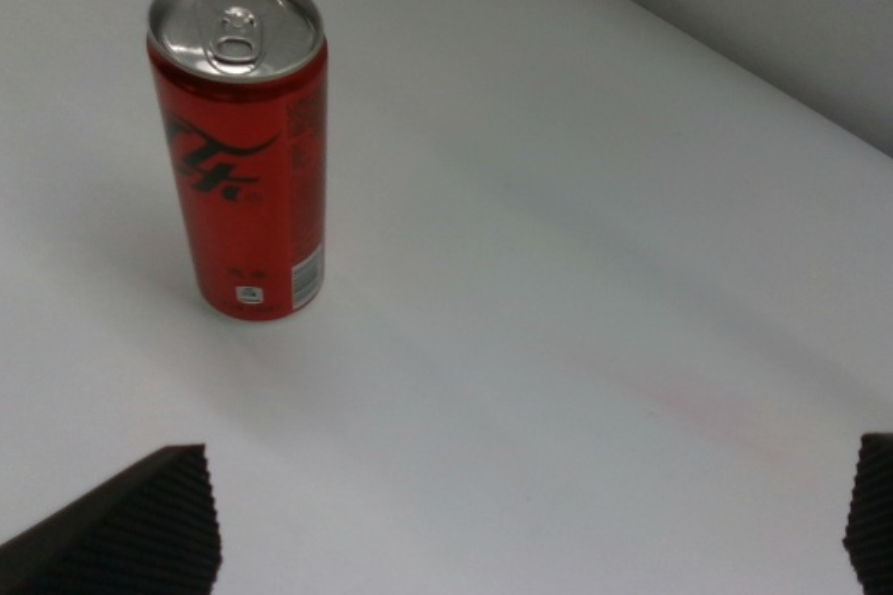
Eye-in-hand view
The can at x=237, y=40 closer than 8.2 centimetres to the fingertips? nope
